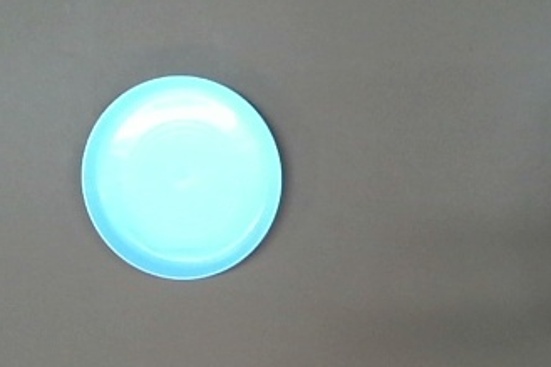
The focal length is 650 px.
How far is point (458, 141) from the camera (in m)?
0.591
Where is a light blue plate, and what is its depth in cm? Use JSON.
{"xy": [181, 158], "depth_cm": 60.2}
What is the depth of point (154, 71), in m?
0.598
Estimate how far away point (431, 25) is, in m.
0.577
